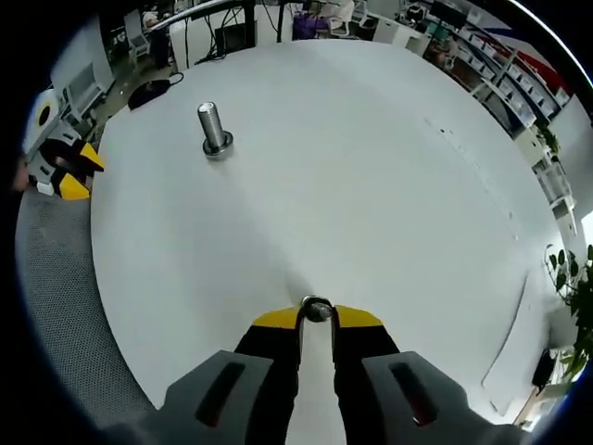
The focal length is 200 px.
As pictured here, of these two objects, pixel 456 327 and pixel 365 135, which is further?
pixel 365 135

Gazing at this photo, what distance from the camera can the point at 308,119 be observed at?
9.42 inches

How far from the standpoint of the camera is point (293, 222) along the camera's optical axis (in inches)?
7.11

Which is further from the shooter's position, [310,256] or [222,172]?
[222,172]

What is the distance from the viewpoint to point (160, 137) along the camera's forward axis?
211 millimetres

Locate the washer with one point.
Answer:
(315, 310)

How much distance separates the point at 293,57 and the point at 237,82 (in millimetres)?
167

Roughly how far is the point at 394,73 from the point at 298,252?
507mm

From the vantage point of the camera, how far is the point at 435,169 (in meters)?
0.233

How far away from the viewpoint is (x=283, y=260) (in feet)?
0.545

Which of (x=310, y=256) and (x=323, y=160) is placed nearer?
(x=310, y=256)

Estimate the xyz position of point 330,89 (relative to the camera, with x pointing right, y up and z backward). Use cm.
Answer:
(3.7, 22.9, -28.0)

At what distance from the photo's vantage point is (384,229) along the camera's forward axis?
187mm

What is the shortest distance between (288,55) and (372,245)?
46.5cm

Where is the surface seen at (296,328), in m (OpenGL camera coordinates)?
(-0.005, -0.049, -0.081)

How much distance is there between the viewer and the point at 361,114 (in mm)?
258

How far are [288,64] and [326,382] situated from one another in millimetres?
513

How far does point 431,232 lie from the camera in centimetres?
19.2
